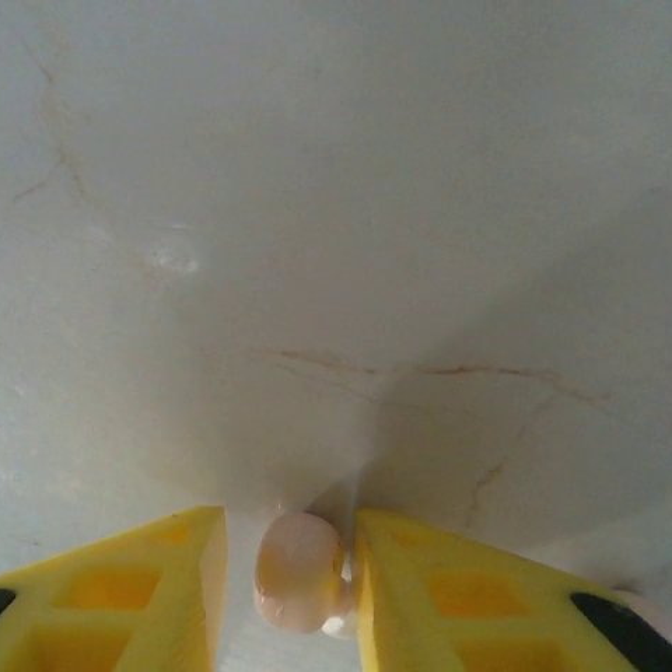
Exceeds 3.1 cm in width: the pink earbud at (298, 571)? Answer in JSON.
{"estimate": false}
